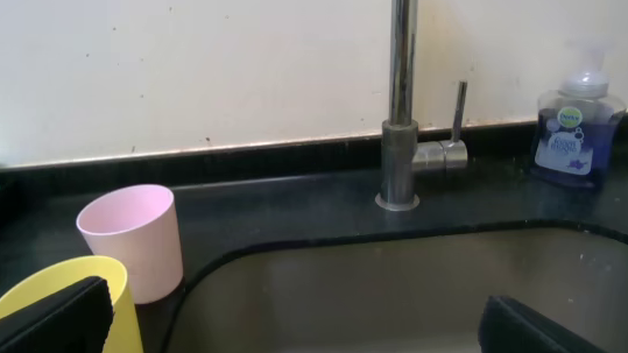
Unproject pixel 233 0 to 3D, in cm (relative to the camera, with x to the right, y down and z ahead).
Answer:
(-9.2, -20.1, 42.7)

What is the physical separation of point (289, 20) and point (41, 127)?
1.139 ft

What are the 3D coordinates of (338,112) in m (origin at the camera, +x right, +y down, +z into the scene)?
(0.031, -0.082, 0.490)

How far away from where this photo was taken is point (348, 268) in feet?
1.232

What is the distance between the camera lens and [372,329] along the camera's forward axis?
305 millimetres

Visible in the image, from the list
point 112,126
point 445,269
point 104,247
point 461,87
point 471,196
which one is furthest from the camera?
point 112,126

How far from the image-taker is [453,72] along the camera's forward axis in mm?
481

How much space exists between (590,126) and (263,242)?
370 mm

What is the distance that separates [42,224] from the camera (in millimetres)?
452

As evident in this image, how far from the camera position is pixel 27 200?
1.620ft

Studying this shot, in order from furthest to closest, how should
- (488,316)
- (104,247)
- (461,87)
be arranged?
(461,87) → (104,247) → (488,316)

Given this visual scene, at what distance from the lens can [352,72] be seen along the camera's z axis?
470 mm

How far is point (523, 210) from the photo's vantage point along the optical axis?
1.352ft

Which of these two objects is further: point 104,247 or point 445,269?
point 445,269

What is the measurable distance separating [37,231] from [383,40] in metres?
0.473

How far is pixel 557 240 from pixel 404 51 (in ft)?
0.793

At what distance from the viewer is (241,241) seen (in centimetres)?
39.2

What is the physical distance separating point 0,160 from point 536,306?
2.098 ft

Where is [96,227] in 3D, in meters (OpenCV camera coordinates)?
(-0.183, 0.043, 0.310)

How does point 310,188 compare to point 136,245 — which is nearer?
point 136,245

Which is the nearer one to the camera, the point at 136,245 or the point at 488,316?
the point at 488,316

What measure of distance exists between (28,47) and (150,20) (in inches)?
6.01

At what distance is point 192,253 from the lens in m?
0.380
